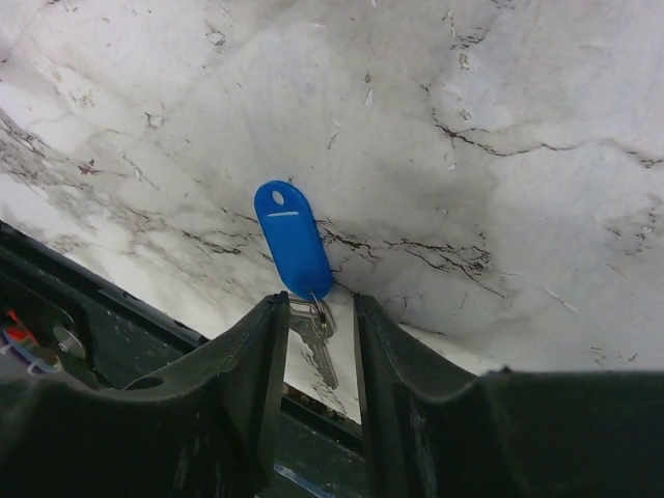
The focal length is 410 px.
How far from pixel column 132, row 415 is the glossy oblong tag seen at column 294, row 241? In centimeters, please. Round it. Just about 11 centimeters.
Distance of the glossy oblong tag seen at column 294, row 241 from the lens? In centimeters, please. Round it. Looks like 15 centimeters.
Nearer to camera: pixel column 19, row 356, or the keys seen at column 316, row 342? It looks like the keys seen at column 316, row 342 is nearer.
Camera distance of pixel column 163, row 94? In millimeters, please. Close to 140 millimeters.
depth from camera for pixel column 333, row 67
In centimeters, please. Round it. The depth is 11 centimeters.
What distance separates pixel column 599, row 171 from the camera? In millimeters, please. Close to 95 millimeters.
